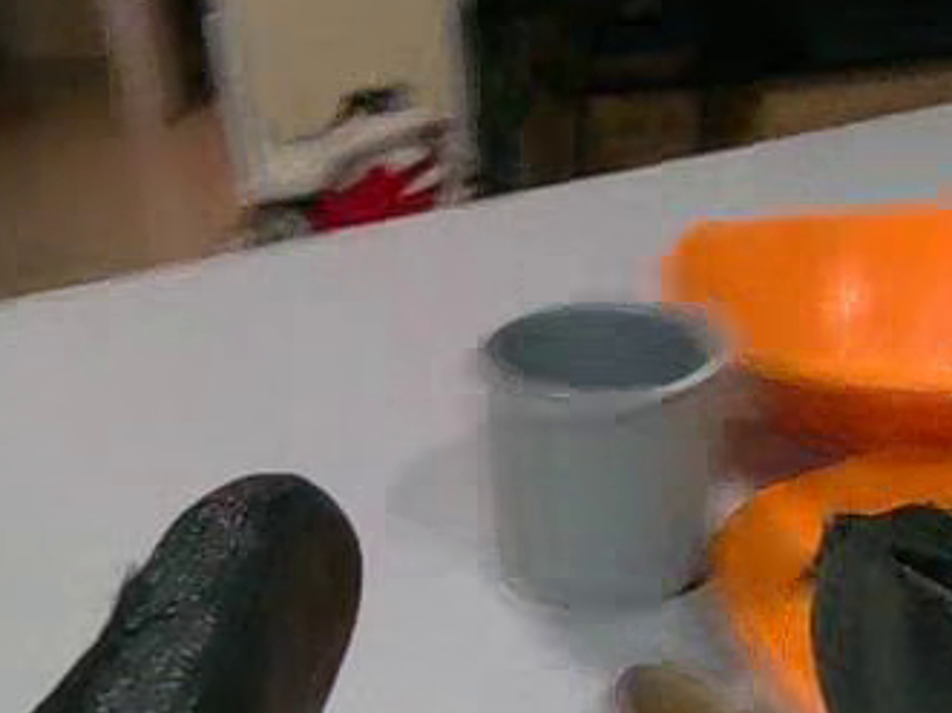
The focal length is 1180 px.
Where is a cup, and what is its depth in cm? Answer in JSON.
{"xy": [599, 452], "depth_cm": 35.8}
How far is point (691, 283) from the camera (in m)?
0.501
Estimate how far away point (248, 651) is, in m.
0.073
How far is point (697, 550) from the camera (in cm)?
39.1
